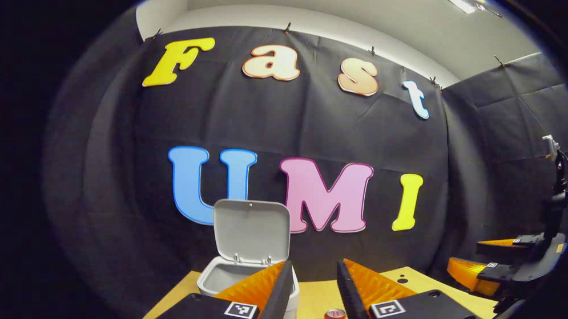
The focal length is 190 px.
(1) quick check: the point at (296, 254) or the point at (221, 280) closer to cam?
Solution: the point at (221, 280)
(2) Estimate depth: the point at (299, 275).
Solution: 64.0 centimeters
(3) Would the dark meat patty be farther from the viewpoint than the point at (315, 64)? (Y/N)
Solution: can't see any dark meat patty
